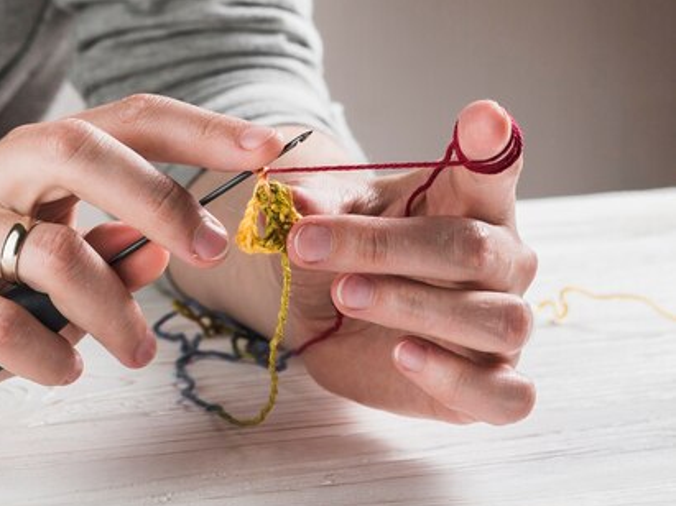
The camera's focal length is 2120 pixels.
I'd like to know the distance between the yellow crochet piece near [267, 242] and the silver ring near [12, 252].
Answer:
8.3 centimeters
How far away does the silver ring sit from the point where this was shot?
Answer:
67.9 centimeters
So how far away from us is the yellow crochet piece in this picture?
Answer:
68.9 centimeters
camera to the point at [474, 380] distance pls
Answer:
69.2 centimeters
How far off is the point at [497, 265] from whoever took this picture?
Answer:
71.0 centimeters
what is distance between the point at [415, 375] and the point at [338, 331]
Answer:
6.6 centimeters
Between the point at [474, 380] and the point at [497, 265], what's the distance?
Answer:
4.3 centimeters
